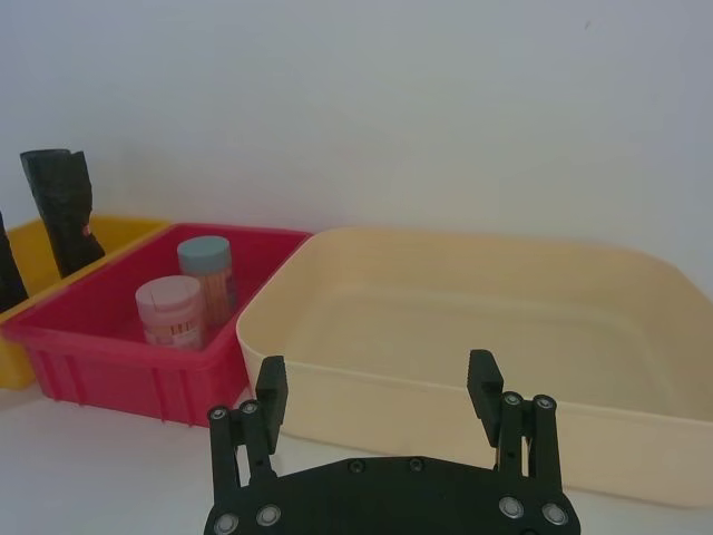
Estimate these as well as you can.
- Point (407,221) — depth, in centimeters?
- 49.9 centimeters
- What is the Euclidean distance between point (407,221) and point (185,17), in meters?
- 0.327 meters
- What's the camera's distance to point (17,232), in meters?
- 0.502 meters
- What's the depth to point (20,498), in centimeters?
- 29.0 centimeters
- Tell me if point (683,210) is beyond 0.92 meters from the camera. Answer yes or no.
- No
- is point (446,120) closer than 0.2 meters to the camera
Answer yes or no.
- No
